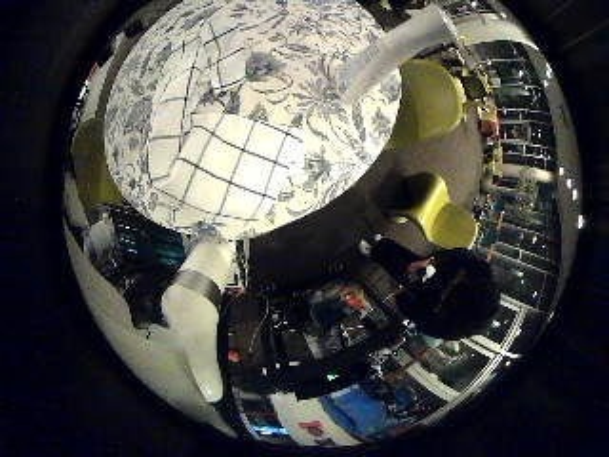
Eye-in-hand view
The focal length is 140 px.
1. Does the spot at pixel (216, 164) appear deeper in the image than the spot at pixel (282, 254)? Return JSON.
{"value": false}
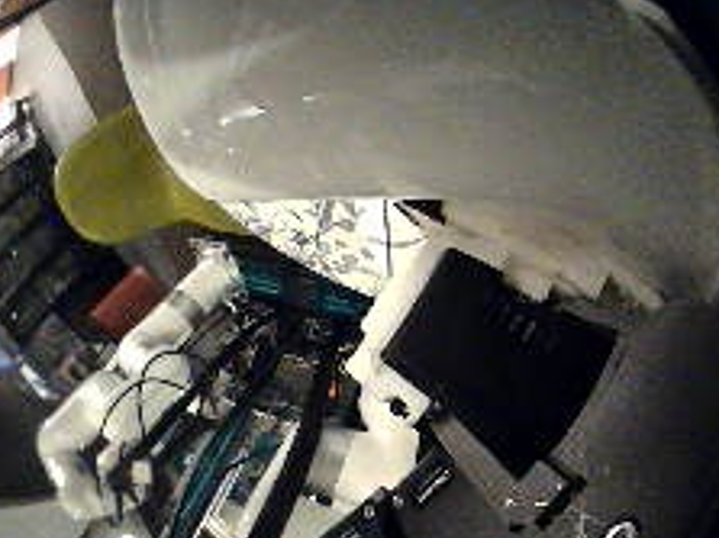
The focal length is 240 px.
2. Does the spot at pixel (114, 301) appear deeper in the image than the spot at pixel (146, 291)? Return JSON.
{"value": false}
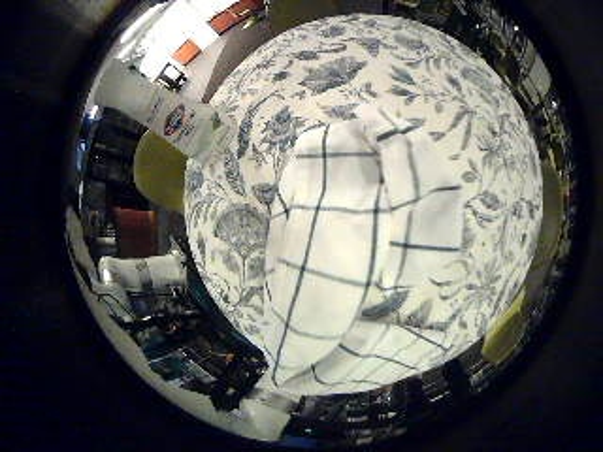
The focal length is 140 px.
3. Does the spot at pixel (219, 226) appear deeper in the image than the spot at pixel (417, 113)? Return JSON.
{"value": true}
